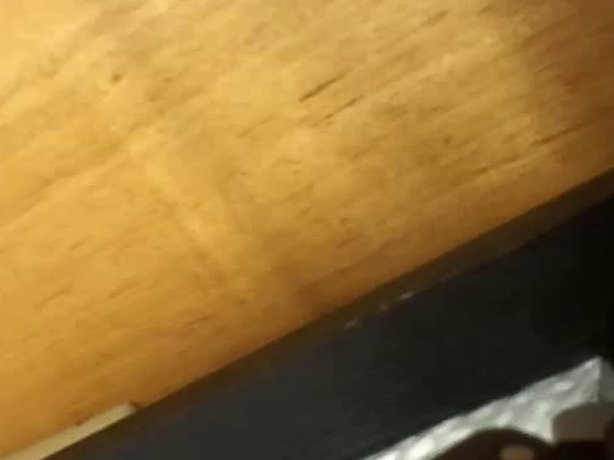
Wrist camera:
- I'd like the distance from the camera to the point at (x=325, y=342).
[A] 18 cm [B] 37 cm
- A
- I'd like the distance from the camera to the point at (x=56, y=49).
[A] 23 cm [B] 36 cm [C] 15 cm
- A
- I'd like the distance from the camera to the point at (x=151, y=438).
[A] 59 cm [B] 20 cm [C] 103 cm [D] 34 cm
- B
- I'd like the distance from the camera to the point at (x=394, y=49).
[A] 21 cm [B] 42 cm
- A
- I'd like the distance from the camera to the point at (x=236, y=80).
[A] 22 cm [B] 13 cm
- A
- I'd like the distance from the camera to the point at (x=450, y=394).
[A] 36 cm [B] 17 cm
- B
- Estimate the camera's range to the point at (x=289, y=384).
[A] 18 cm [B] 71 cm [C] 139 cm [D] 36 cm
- A
